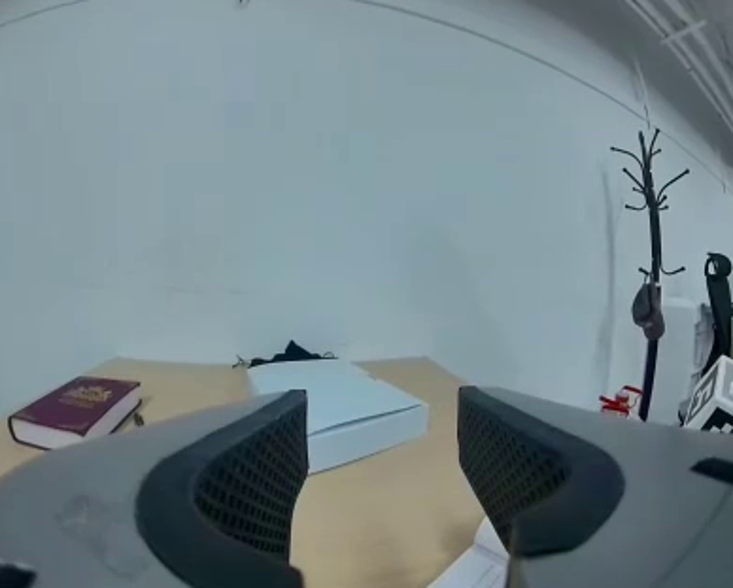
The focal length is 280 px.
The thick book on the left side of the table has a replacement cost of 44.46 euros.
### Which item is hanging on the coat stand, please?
a cap

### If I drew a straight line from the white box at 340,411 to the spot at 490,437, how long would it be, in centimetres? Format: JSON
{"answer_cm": 38}

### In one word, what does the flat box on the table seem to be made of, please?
cardboard

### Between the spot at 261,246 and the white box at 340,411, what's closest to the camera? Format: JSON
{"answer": "white box at 340,411"}

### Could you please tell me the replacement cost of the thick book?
44.46 euros

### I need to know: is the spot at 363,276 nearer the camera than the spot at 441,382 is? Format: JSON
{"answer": false}

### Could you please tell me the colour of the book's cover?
dark red or maroon

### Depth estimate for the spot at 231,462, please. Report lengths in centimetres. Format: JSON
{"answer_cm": 6}

